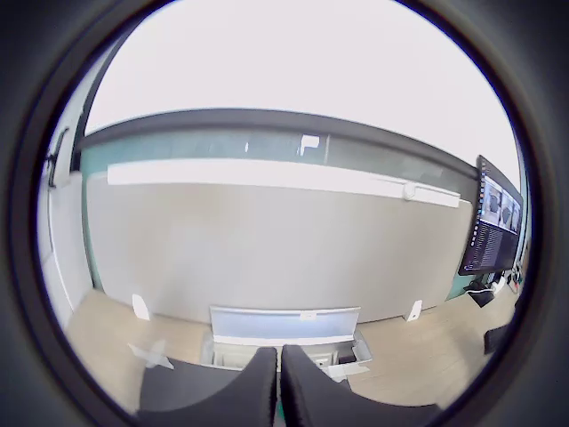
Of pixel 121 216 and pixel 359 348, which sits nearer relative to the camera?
pixel 121 216

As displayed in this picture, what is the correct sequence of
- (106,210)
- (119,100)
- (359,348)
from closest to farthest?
(119,100)
(106,210)
(359,348)

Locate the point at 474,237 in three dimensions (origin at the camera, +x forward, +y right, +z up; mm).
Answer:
(475, 522, -49)

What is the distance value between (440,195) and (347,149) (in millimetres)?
241

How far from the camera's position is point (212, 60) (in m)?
0.308

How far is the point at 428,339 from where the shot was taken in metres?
0.434

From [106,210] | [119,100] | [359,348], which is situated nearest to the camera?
[119,100]

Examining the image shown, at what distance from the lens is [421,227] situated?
457mm

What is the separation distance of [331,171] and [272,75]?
19.2cm

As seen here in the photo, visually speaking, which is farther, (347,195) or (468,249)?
(468,249)

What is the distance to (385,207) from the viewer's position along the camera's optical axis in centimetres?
43.2

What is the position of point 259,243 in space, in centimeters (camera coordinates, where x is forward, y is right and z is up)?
(42.6, -4.7, -3.8)

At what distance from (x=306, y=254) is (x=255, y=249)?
88 millimetres

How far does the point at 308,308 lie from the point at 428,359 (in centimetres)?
33.8

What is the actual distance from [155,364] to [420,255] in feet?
2.008

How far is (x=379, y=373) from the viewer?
0.360 meters

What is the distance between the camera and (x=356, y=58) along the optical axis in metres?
0.331

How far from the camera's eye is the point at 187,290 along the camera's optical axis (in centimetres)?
44.1

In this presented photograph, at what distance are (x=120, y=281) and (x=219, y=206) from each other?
321 mm

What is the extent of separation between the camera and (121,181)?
35.6 centimetres

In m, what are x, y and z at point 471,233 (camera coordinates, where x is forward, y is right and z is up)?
(0.476, 0.505, -0.035)

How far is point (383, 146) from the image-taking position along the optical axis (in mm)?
410
